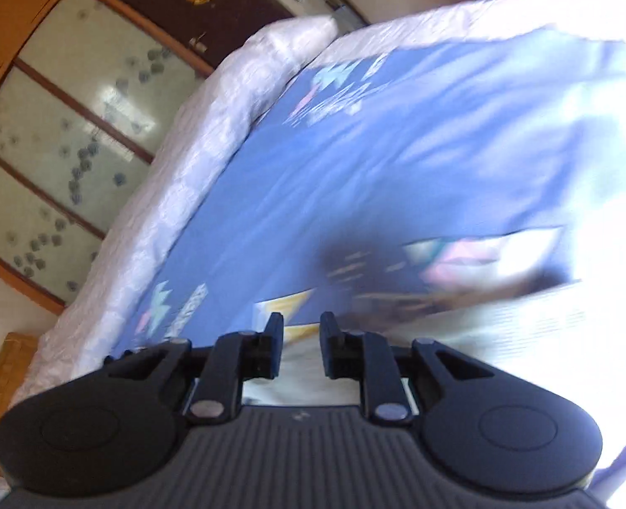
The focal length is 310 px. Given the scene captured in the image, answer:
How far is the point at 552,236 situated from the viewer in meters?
0.150

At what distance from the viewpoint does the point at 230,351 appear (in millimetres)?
82

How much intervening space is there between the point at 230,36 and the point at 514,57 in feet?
7.541

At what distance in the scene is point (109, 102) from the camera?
152.7 cm

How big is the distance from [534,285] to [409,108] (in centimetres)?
24.6

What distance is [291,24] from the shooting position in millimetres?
683

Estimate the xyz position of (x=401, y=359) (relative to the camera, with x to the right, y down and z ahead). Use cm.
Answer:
(2.7, 3.2, 8.9)

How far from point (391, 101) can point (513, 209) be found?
0.775 feet

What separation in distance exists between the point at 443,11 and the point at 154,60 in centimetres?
191.9

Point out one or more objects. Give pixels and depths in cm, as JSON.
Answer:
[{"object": "duvet", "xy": [205, 144], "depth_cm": 66.7}, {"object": "wardrobe", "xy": [54, 144], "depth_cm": 144.1}]

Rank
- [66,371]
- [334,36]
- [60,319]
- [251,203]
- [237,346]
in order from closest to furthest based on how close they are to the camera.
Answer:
[237,346] → [251,203] → [334,36] → [66,371] → [60,319]

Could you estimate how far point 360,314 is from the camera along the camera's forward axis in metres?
0.238

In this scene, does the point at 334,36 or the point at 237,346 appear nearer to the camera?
the point at 237,346

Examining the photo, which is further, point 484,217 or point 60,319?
point 60,319

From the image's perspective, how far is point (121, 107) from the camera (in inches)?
62.33

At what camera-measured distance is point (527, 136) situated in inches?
7.40

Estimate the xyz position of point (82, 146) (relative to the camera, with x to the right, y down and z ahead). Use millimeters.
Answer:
(-1502, -705, 1547)

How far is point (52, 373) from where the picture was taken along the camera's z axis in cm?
88.1
